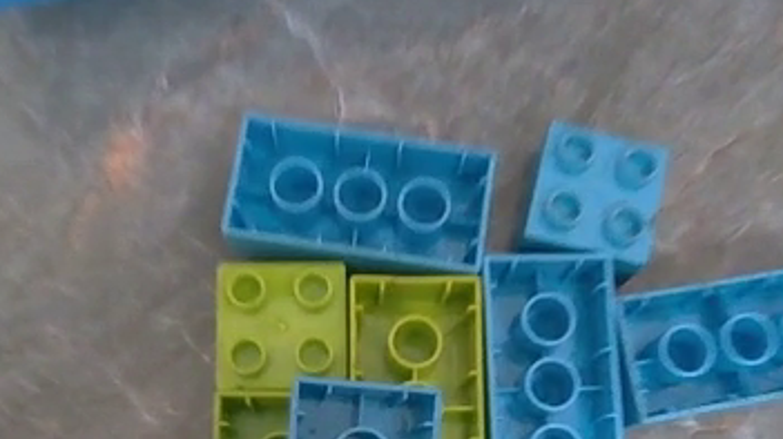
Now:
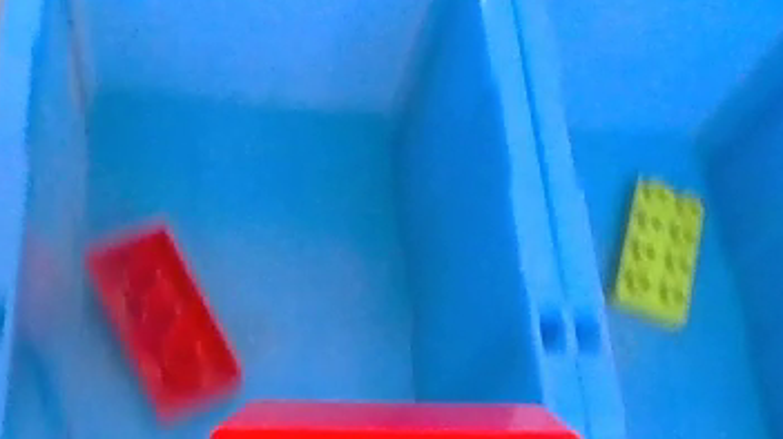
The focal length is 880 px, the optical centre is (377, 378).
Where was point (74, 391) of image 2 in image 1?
out of view
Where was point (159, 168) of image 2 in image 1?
out of view
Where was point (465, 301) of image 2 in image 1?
out of view
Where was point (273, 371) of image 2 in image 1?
out of view
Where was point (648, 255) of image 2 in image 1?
out of view
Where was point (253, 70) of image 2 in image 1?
out of view
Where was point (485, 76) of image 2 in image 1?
out of view
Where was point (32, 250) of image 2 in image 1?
out of view
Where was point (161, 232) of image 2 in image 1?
out of view
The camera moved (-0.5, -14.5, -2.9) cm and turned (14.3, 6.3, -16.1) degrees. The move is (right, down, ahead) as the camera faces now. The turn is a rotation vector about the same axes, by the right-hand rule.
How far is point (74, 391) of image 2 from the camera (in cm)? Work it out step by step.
In image 1: out of view, so can't triangulate
Estimated depth ≈ 29.5 cm
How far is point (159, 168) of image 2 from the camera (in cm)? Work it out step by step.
In image 1: out of view, so can't triangulate
Estimated depth ≈ 35.2 cm
